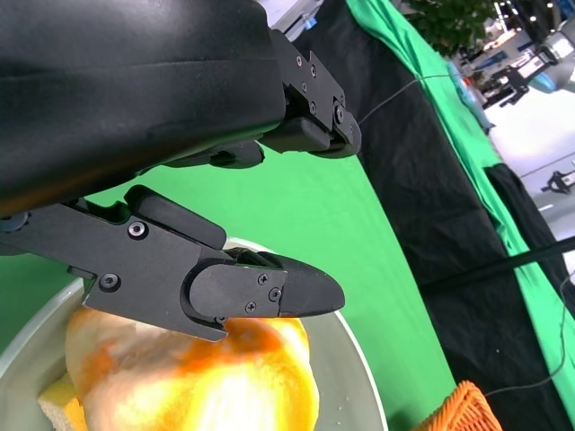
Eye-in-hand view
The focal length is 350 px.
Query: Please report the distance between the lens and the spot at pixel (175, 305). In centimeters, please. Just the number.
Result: 9.7
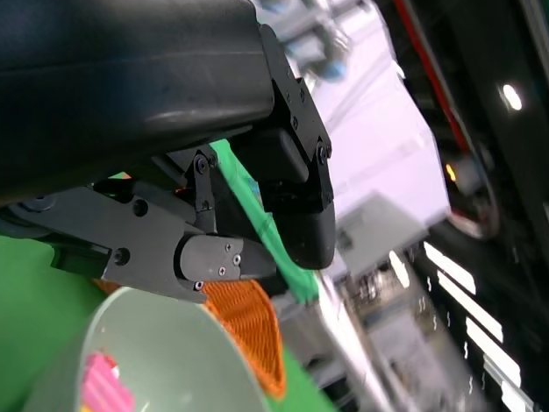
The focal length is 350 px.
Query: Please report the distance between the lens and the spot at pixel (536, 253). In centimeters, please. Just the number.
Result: 456.2
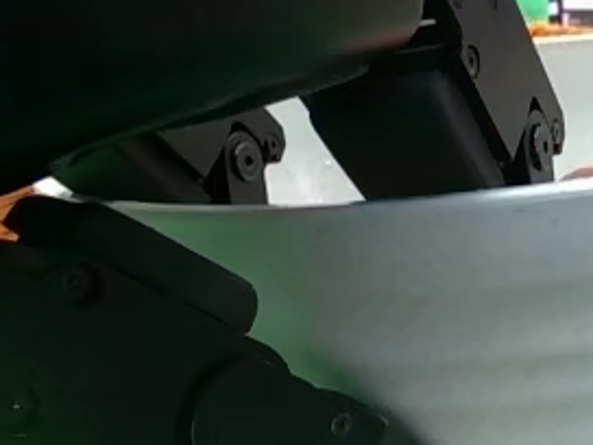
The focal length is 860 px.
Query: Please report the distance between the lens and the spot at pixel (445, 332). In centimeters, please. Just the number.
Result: 13.2
